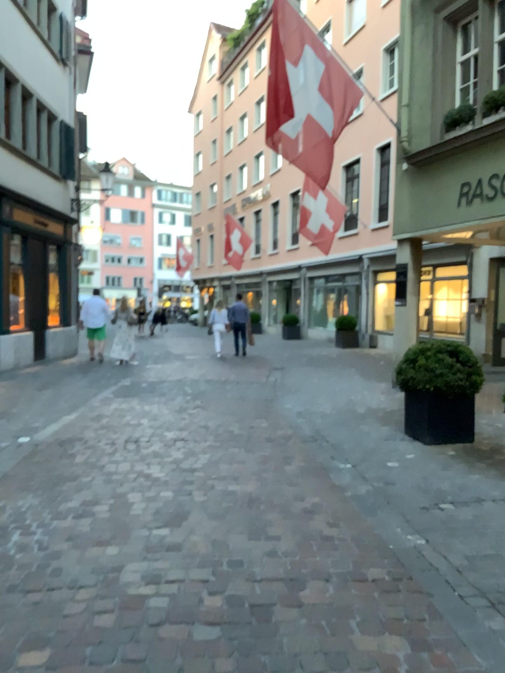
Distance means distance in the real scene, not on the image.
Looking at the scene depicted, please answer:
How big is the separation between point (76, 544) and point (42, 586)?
448mm

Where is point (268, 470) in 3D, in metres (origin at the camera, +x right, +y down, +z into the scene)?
(0.13, 1.10, 4.41)

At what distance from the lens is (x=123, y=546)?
297cm

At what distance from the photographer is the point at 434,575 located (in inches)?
111

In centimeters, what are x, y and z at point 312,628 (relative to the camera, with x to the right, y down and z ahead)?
(25, 121, 229)

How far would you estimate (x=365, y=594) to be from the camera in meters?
2.59

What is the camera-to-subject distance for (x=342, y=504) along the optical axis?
148 inches

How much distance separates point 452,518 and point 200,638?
2.04 metres

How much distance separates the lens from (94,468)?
4.37m

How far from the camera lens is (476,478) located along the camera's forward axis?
436 cm

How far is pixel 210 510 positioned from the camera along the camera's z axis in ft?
11.6

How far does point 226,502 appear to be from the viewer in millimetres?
3674

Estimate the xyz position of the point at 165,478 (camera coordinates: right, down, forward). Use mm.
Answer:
(-626, 1090, 4125)

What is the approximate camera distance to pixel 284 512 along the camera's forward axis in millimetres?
3541
